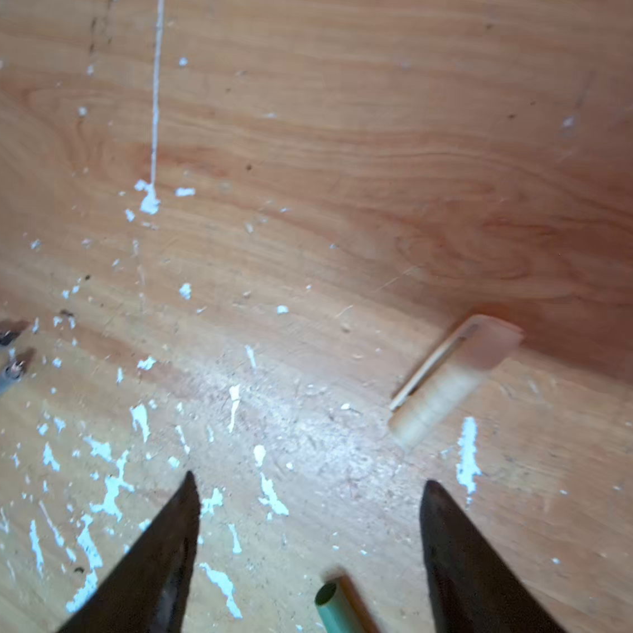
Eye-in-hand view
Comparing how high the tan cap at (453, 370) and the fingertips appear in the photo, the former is higher.
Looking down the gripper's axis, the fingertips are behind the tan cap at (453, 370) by 0.05 m.
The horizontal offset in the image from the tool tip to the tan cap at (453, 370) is 0.06 m to the right.
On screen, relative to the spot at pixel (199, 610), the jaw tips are higher.
